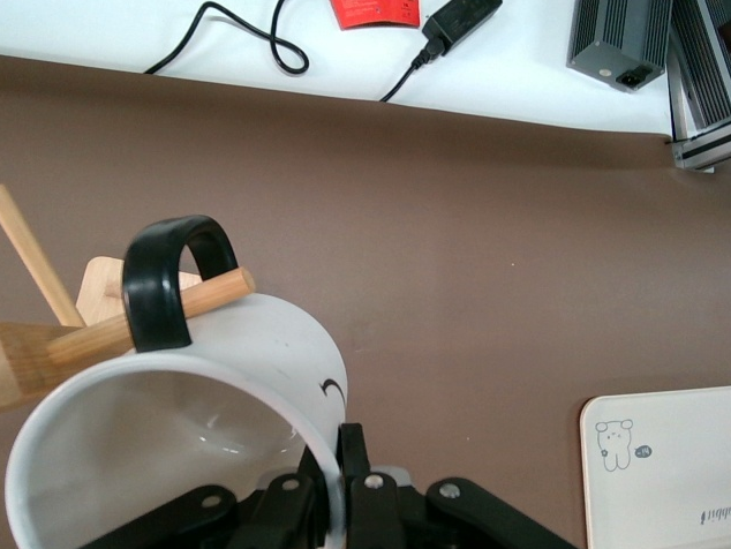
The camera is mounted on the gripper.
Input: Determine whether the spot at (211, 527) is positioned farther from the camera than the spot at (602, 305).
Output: nope
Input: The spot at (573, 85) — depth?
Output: 631 mm
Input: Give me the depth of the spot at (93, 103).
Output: 456 mm
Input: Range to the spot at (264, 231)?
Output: 485 mm
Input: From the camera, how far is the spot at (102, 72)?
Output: 462 mm
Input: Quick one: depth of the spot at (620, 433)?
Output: 573 mm
